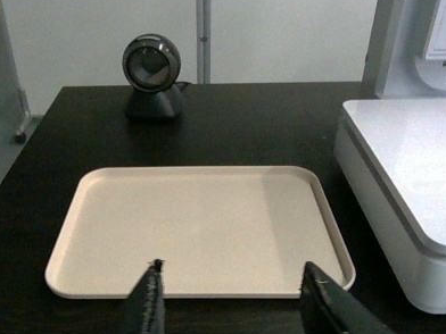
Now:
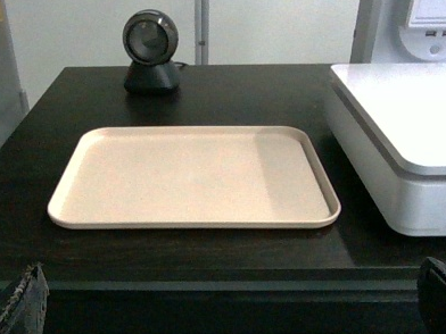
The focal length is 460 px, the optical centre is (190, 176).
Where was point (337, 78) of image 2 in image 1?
[349, 119]
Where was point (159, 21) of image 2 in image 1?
[160, 46]
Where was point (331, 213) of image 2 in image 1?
[346, 280]
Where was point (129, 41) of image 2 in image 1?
[129, 67]
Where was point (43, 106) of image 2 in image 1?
[40, 137]
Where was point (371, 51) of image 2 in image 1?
[385, 80]
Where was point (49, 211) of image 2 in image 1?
[46, 277]
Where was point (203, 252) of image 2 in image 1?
[210, 329]
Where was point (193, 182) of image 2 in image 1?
[199, 237]
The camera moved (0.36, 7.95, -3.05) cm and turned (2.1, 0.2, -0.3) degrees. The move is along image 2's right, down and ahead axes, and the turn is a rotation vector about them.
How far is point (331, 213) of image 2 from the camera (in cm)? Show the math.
In image 1: (346, 280)
Lens distortion: small
Without the rotation = (346, 280) rotated by (-2.1, -0.2, 0.3) degrees = (345, 299)
Shift in y = 299 - 213 = 86 px
Pixels from centre = 299 - 176 = 123 px
Depth = (focal length * move down - pixels from centre * move ahead) / shift = (460 * 7.95 - 123 * (-3.05)) / 86 = (3657 - (-375.15)) / 86 = 4032.15 / 86 = 46.9 cm
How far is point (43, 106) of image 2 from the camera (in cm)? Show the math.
In image 1: (40, 137)
Lens distortion: small
Without the rotation = (40, 137) rotated by (-2.1, -0.2, 0.3) degrees = (39, 153)
Shift in y = 153 - 106 = 47 px
Pixels from centre = 153 - 176 = -23 px
Depth = (focal length * move down - pixels from centre * move ahead) / shift = (460 * 7.95 - (-23) * (-3.05)) / 47 = (3657 - 70.15) / 47 = 3586.85 / 47 = 76.3 cm
